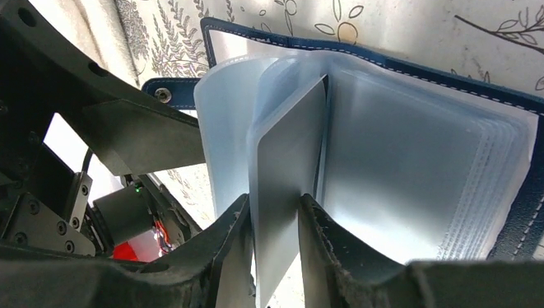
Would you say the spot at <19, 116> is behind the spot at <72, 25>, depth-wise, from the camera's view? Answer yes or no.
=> no
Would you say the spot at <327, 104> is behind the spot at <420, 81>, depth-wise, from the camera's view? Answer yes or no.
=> yes
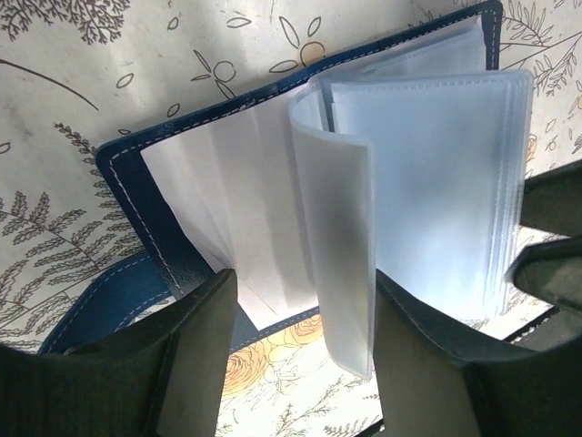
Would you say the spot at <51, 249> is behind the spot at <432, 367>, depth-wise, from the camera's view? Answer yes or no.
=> yes
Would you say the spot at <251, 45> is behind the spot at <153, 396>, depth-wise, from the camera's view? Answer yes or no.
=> yes
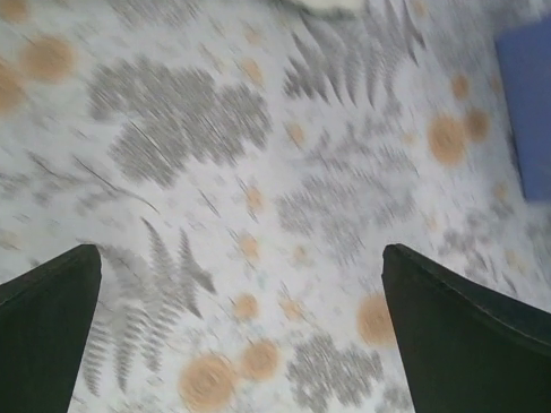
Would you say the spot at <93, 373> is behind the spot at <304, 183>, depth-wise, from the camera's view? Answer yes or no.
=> no
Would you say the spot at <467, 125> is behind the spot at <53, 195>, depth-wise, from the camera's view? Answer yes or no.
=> yes
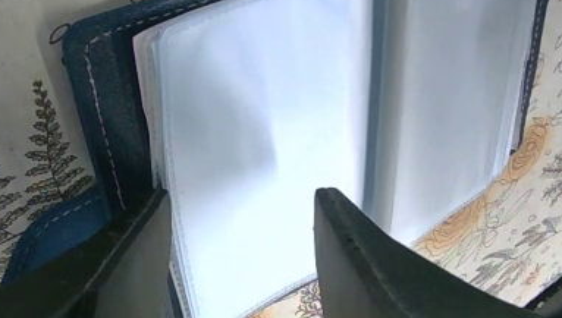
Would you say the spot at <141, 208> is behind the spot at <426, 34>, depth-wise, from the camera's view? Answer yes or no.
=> no
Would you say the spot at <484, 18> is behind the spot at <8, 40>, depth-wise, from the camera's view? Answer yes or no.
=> yes
